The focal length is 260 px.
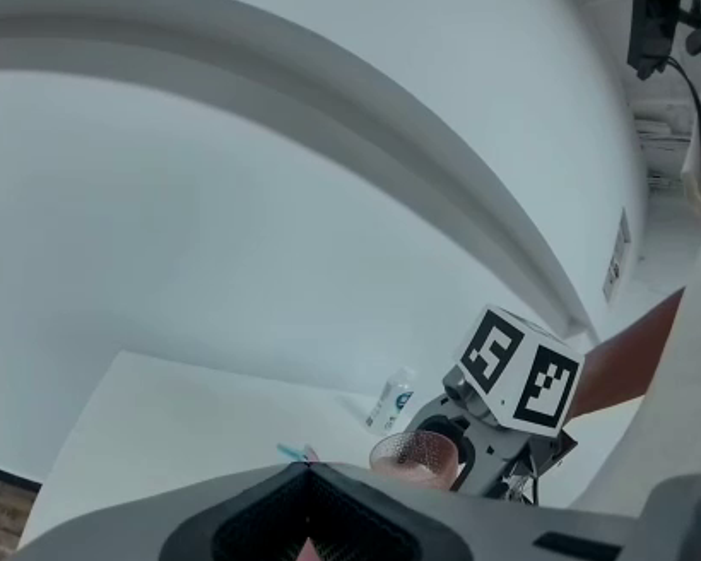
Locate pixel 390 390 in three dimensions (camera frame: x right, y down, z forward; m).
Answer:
(0.100, 0.254, 0.570)

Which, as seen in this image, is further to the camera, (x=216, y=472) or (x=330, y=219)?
(x=330, y=219)

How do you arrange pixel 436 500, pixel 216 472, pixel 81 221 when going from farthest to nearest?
pixel 81 221, pixel 216 472, pixel 436 500

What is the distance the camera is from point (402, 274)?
778mm

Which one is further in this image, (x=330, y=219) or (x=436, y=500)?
(x=330, y=219)

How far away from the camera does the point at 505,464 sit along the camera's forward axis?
0.15 m

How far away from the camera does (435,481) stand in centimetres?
16.8

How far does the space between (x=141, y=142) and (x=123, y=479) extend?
0.63 meters

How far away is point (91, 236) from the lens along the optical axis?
40.4cm

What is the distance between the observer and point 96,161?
1.279 feet

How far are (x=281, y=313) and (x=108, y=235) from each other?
44.5 cm

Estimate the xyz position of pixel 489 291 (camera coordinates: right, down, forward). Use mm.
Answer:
(547, 27, 988)

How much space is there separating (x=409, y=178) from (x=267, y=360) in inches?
24.99

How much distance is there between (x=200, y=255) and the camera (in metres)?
0.52

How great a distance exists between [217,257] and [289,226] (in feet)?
0.60

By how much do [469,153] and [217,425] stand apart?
827mm

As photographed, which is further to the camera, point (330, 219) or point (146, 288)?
point (330, 219)

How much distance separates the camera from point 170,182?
47.3 cm

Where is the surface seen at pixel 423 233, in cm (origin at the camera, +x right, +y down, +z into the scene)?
(21.6, -14.3, 78.9)

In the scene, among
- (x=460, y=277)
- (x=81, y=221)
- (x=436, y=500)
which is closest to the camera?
(x=436, y=500)

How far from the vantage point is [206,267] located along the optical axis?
0.53 meters

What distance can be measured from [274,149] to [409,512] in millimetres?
656

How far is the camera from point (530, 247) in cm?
95.9
